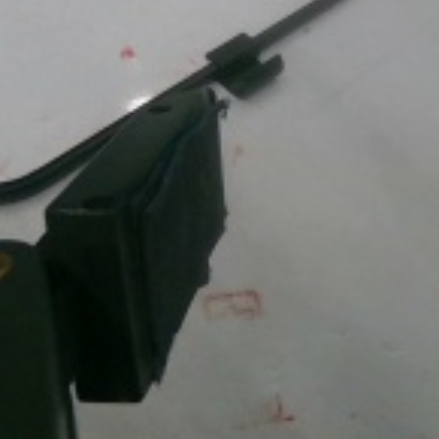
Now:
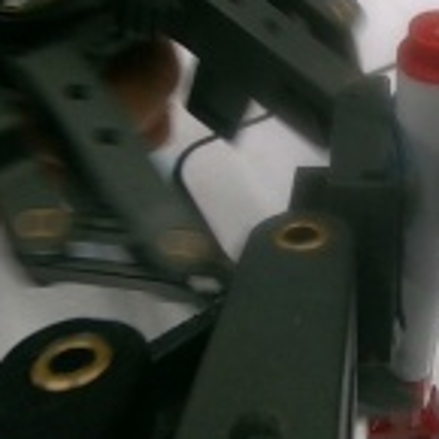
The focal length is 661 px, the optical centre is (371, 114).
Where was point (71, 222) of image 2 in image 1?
out of view
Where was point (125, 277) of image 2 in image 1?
out of view
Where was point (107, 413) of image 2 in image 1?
on the gripper
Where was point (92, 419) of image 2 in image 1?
on the gripper
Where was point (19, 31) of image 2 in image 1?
out of view
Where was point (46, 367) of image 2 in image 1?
on the gripper
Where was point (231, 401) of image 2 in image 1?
on the gripper
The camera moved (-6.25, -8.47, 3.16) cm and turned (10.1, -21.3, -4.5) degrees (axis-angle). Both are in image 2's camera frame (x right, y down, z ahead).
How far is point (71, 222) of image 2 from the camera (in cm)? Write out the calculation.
Match in image 1: out of view, so can't triangulate
Depth by eye ~ 12.1 cm
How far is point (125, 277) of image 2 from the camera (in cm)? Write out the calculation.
Match in image 1: out of view, so can't triangulate
Depth by eye ~ 12.0 cm
